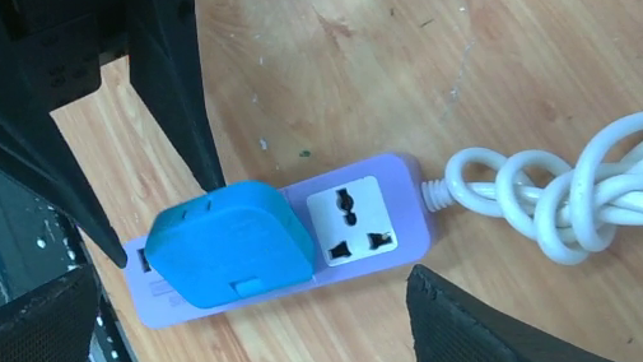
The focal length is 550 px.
Viewing this photo on a small screen that starts at the top and scrolls down, which of the blue adapter near <228, 249> or the lilac block near <164, 310> comes into view first? the blue adapter
If the robot shifts sideways to the camera's right, does it go toward or away from the lilac block near <164, 310>? away from
Turned upside down by a half turn, would the image show the lilac block near <164, 310> in its left half? no
In OpenGL-style texture coordinates with v = 0 at the bottom of the image, which has the greater v, the lilac block near <164, 310> or the blue adapter near <228, 249>? the blue adapter
